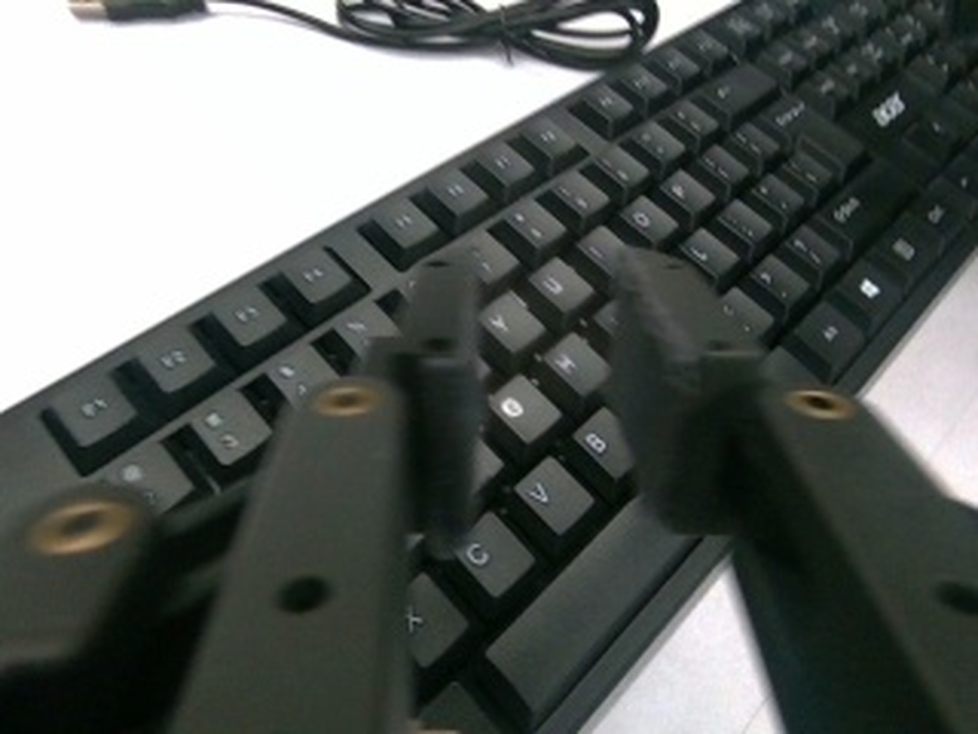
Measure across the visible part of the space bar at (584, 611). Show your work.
Actual size ≈ 1.6 cm
Opposite edges: (553, 581), (612, 639)
Apparent size = √((612 - 553)² + (639 - 581)²) = 83 px
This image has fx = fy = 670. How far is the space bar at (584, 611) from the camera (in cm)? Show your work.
Distance = focal length · actual size / apparent size = 670 · 1.6 / 83 = 12.9 cm
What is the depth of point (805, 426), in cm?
7.5
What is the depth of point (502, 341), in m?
0.16
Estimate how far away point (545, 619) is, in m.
0.13
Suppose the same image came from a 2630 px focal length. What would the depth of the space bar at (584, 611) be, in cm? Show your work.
Distance = focal length · actual size / apparent size = 2630 · 1.6 / 83 = 50.7 cm
